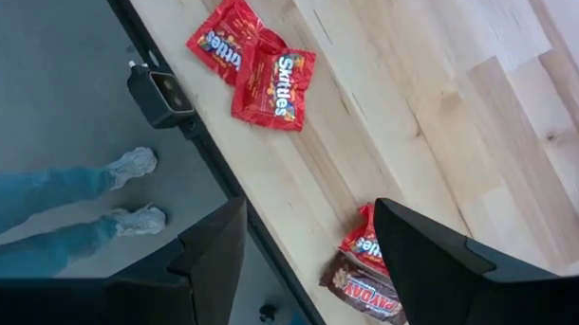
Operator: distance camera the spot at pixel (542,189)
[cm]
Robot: 29.3 centimetres
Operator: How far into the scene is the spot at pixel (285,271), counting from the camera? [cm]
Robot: 33.9 centimetres
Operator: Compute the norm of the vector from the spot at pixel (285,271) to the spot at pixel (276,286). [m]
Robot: 0.975 metres
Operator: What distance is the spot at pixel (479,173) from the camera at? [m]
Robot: 0.298 metres
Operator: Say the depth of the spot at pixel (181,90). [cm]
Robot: 30.4 centimetres
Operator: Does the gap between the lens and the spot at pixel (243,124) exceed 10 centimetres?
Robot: yes
